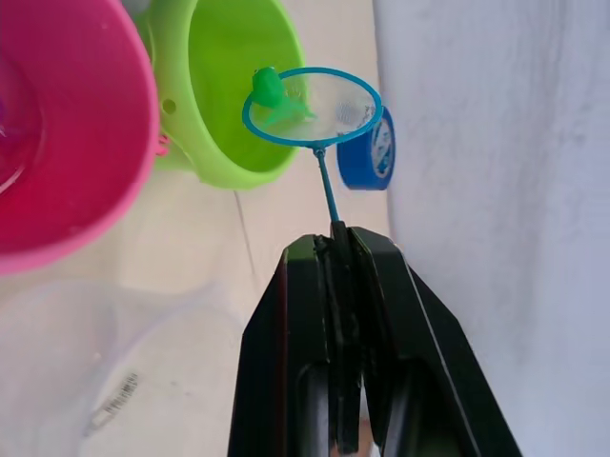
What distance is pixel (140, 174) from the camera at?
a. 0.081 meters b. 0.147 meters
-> b. 0.147 meters
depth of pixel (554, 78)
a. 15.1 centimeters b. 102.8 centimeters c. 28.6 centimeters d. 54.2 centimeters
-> d. 54.2 centimeters
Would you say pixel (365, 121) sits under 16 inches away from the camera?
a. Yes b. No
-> a. Yes
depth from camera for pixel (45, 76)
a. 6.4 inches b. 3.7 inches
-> a. 6.4 inches
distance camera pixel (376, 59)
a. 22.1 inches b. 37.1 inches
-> a. 22.1 inches
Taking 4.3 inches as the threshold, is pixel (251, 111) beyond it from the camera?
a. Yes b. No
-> a. Yes
